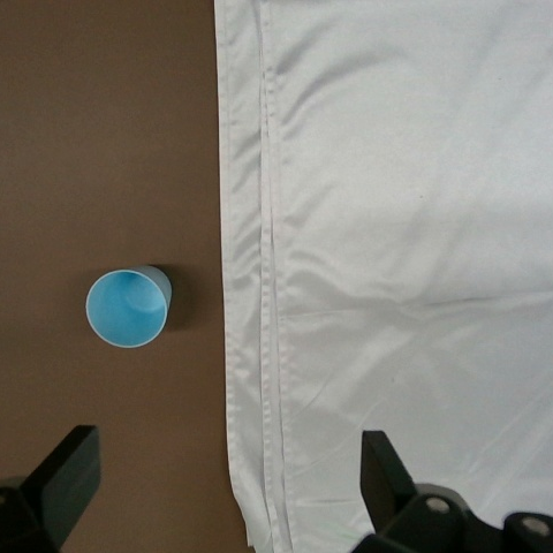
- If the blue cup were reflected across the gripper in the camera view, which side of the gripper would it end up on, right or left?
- right
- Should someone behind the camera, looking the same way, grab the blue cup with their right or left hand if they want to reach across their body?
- right
